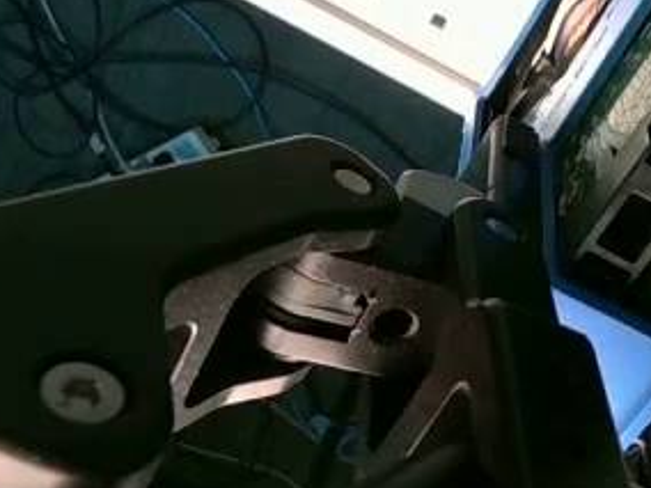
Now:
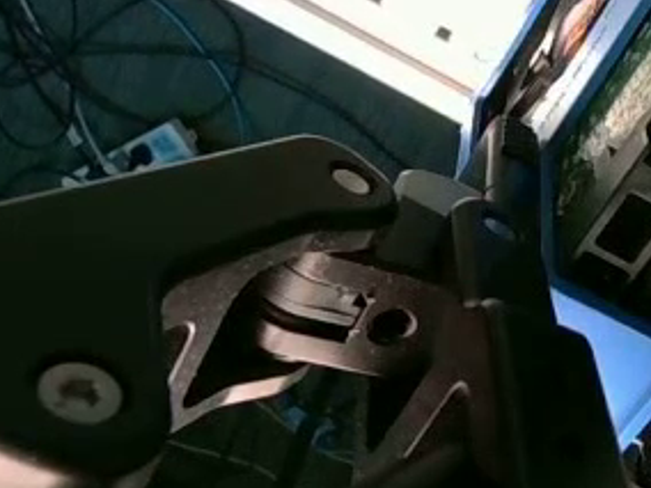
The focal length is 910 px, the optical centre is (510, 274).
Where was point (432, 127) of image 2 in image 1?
[453, 135]
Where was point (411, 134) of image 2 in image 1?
[434, 141]
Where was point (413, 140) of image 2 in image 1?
[436, 149]
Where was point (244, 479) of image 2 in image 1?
[261, 485]
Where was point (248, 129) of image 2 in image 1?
[270, 137]
